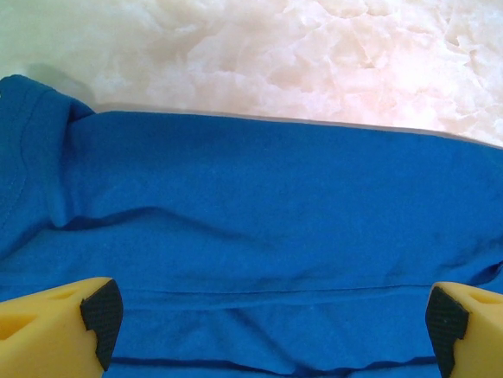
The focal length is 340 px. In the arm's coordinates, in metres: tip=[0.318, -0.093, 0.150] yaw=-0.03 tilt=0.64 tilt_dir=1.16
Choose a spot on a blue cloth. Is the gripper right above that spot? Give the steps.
Blue cloth: at (285, 196)
Going straight down, the gripper lands at: (218, 252)
Gap right in the picture: about 0.045 m
Gap up in the picture: about 0.037 m
Picture right, in the arm's axes = (cos(yaw), sin(yaw)) = (cos(-0.03), sin(-0.03)) = (1.000, -0.030)
Picture up, in the arm's axes = (-sin(yaw), cos(yaw)) = (0.030, 1.000)
Move = gap right * picture right + gap up * picture up = 0.045 * (1.000, -0.030) + 0.037 * (0.030, 1.000) = (0.046, 0.036) m
Target = tip + move = (0.318, -0.093) + (0.046, 0.036) = (0.364, -0.057) m
Length of the move = sqrt(0.046^2 + 0.036^2) = 0.058 m
Lined up (within 0.02 m)? 0.058 >= 0.02, so no
